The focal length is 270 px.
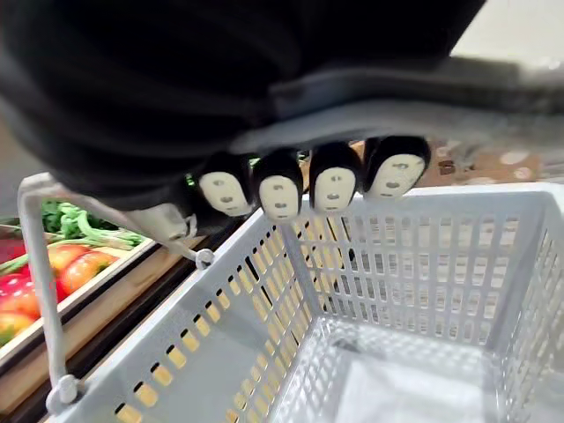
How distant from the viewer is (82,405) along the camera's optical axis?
0.469 feet

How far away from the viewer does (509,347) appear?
0.811ft

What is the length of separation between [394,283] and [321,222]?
0.10 meters

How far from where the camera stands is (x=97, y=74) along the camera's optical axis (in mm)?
45

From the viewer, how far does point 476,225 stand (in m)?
0.22

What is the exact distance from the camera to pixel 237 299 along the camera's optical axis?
254 mm

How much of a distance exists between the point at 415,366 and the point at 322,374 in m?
0.10

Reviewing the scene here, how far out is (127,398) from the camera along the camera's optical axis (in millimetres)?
163

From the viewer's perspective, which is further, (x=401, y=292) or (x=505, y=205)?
(x=401, y=292)

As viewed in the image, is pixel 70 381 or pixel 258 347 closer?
pixel 70 381

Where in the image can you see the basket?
[415,265]

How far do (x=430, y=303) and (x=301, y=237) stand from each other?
155mm

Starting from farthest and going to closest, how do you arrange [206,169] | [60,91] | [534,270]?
[534,270], [206,169], [60,91]

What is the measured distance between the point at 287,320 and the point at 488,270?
0.21m

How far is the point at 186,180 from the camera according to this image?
8.6 cm

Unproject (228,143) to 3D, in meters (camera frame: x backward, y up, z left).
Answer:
(-0.068, 0.020, 0.012)

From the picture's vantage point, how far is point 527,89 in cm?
5.0

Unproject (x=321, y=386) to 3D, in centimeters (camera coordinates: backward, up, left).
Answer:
(-30.7, -18.8, -5.3)
